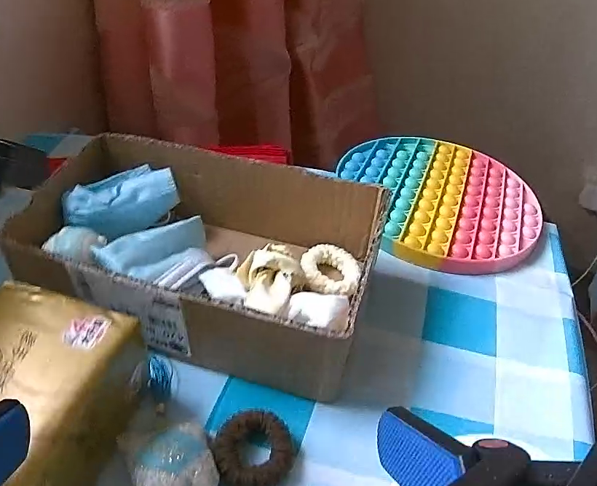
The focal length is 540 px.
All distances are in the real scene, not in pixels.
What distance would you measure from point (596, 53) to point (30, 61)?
1.027 meters

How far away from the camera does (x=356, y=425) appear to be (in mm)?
301

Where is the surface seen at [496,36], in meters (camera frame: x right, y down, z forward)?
(0.416, -0.419, 0.999)

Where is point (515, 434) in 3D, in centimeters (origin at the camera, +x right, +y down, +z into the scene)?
(13.8, 11.3, 30.0)

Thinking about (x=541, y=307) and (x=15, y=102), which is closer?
(x=541, y=307)

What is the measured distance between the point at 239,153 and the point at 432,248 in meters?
0.192

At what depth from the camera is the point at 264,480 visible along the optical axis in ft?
0.833

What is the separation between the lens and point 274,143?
73.1cm

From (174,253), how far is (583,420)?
297 millimetres

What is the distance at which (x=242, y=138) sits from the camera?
0.709 metres

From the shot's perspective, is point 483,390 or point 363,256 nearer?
point 483,390

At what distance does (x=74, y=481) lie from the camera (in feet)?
0.755

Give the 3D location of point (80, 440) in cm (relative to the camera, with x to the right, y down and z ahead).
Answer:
(-10.2, 9.4, 23.0)

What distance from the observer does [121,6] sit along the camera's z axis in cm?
59.6

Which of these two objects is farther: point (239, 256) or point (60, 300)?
point (239, 256)

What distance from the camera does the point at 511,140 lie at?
3.678 ft

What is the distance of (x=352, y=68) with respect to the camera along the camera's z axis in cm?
102.2

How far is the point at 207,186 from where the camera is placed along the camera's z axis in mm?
405

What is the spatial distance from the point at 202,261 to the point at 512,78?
0.935 m

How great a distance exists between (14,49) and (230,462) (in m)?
0.486

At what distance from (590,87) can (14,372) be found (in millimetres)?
1150

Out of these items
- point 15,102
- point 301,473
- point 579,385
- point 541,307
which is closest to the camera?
point 301,473

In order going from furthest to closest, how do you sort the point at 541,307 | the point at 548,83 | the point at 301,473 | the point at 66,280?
the point at 548,83 → the point at 541,307 → the point at 66,280 → the point at 301,473
